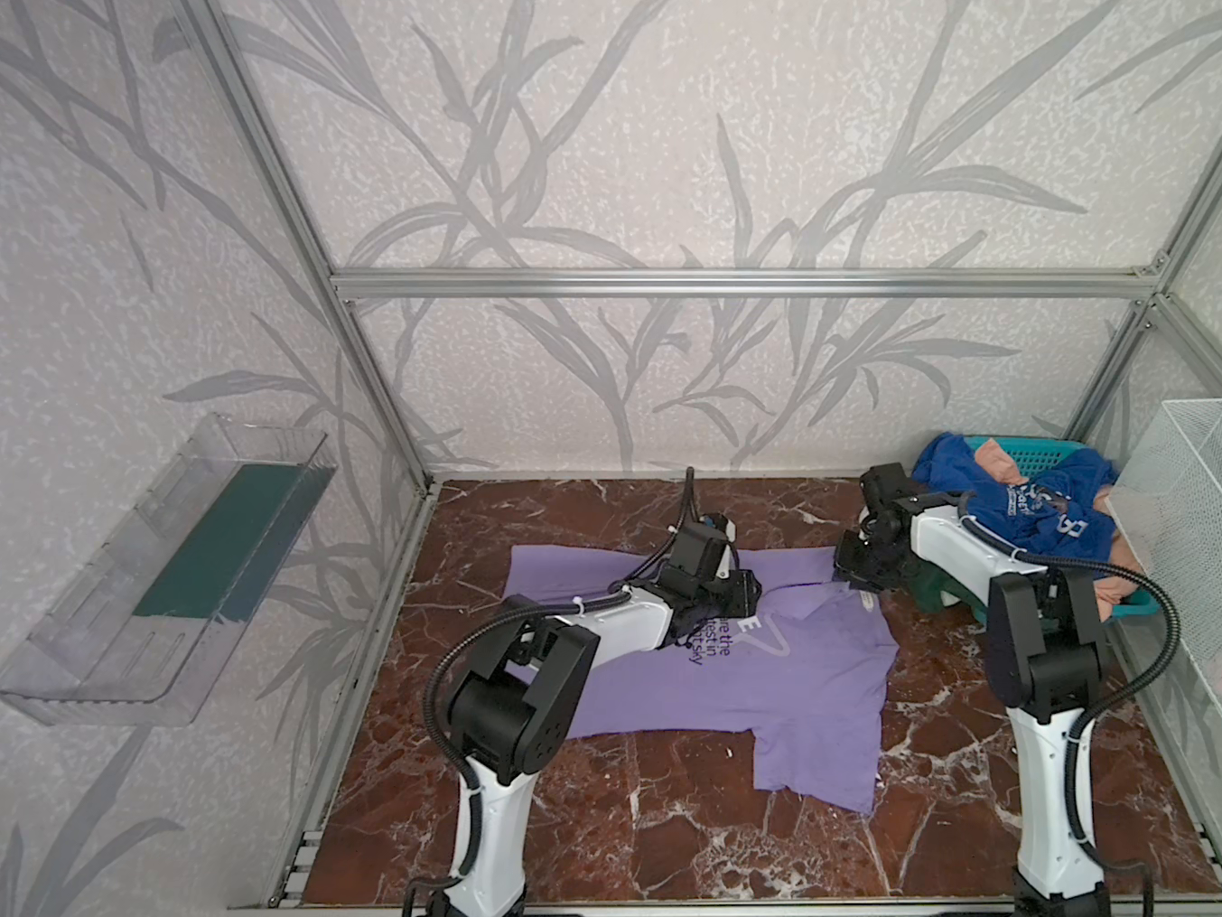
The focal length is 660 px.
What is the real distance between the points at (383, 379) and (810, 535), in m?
0.760
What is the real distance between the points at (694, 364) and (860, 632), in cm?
51.0
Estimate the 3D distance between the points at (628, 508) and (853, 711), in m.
0.531
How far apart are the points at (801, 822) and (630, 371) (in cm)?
74.0
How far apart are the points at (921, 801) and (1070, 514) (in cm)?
51.2
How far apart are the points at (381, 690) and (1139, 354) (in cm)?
126.5
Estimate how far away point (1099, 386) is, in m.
1.103
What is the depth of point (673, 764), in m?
0.897
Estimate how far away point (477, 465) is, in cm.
127.0
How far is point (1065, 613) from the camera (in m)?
0.651
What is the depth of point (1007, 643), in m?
0.614
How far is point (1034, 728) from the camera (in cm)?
62.0
